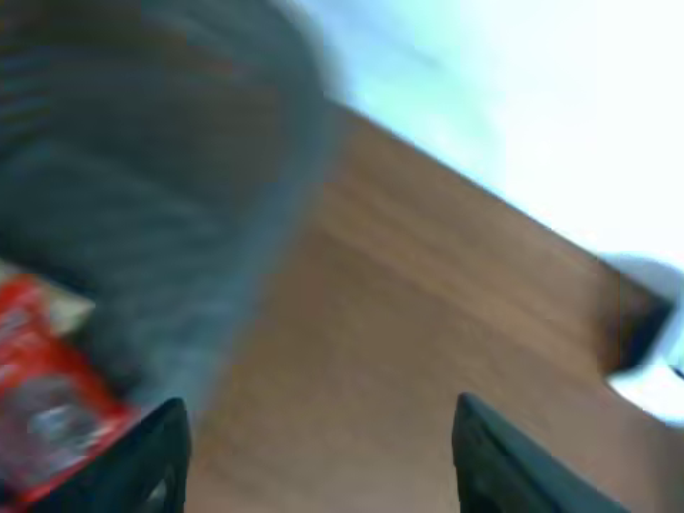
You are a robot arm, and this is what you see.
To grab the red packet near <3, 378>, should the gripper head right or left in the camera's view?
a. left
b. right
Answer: a. left
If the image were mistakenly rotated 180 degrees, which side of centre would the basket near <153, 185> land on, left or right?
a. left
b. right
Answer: b. right
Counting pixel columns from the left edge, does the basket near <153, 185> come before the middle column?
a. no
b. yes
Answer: b. yes
